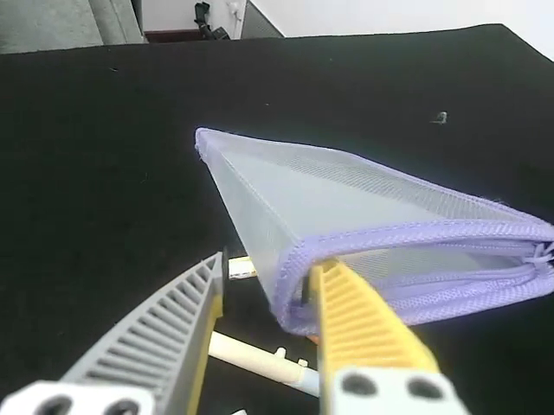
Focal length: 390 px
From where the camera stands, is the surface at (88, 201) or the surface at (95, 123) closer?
The surface at (88, 201).
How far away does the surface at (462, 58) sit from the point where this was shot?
46.3 cm.
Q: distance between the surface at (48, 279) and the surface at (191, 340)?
22.0 cm.
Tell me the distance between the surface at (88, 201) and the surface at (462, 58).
43.4 cm.
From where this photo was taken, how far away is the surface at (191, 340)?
9.2 cm.
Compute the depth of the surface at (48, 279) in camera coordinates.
26.5 cm.
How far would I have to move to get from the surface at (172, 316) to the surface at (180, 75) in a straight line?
35.7 cm.
